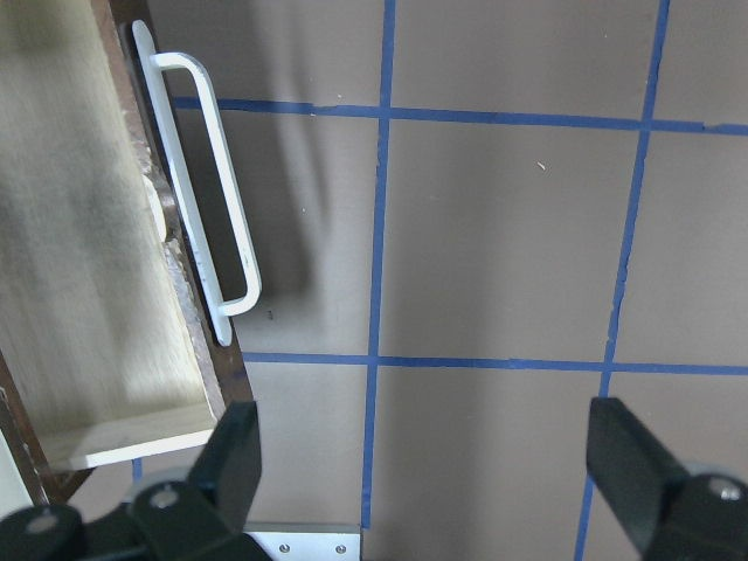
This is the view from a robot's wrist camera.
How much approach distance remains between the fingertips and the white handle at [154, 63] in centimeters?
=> 19.2
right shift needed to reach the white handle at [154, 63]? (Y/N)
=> N
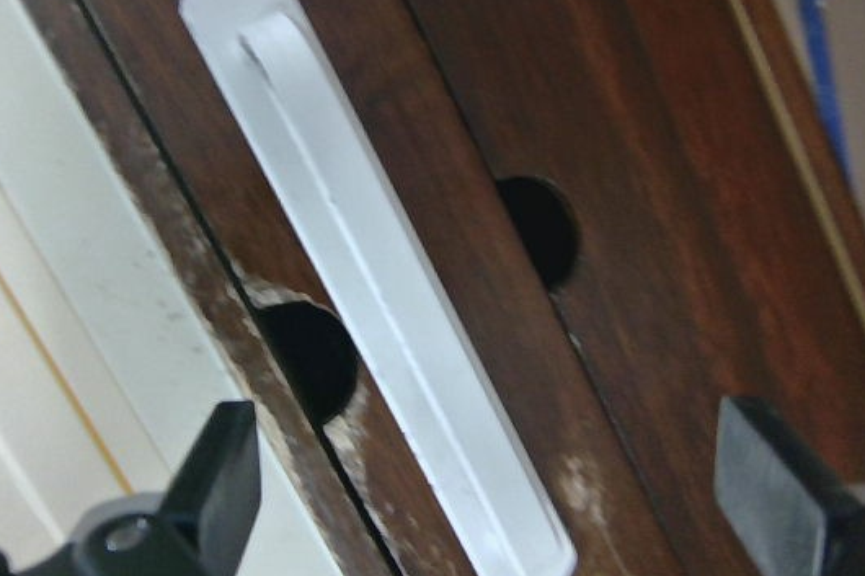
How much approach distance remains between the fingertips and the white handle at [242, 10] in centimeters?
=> 6.0
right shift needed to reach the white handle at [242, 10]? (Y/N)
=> N
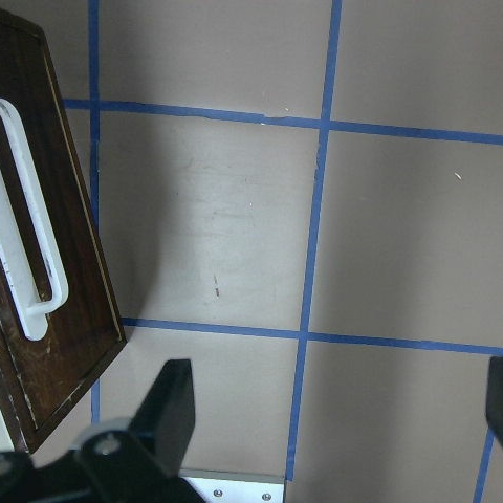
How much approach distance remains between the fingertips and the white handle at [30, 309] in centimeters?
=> 20.5
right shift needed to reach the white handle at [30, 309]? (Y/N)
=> N
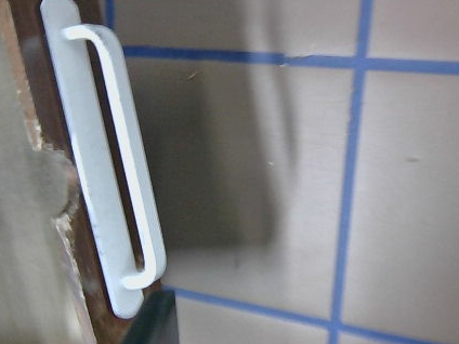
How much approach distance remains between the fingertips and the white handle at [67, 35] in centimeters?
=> 15.4
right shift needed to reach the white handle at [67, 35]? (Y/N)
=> N
